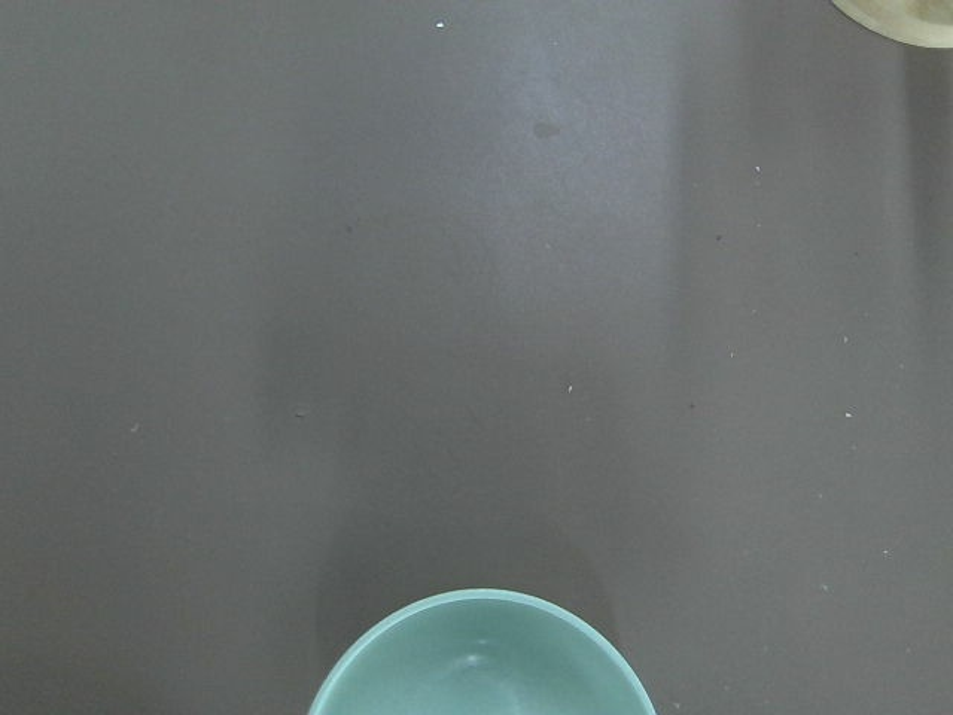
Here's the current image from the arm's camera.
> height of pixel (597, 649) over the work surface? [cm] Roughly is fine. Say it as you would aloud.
Five centimetres
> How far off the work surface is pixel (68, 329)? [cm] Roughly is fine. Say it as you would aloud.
Zero centimetres
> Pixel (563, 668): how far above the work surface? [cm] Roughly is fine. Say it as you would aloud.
Three centimetres
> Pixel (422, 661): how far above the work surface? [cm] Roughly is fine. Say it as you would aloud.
Two centimetres
